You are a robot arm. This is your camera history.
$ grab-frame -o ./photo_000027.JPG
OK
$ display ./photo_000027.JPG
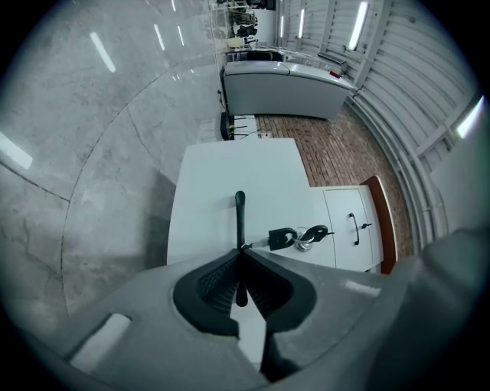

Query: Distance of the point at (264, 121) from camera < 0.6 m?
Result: no
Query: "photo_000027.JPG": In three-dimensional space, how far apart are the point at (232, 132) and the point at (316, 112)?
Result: about 1.176 m
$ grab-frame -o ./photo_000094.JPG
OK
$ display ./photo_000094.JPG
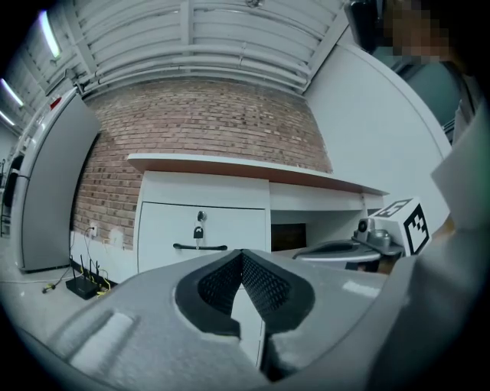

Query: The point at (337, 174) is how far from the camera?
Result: about 1.102 m
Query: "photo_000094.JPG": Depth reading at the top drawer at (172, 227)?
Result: about 0.231 m
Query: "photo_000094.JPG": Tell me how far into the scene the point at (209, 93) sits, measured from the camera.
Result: about 1.093 m
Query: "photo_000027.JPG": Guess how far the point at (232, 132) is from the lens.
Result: about 1.155 m
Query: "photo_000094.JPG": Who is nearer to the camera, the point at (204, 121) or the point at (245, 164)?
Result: the point at (245, 164)
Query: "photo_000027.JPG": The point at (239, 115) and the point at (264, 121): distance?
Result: about 0.320 m
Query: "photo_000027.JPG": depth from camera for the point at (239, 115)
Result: about 1.318 m
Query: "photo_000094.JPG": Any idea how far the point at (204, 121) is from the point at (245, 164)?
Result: about 1.027 m
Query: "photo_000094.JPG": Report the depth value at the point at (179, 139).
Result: about 0.870 m
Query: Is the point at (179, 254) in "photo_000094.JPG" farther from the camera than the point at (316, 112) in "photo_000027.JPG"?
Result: no
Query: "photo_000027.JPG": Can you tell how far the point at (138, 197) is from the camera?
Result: about 0.159 m
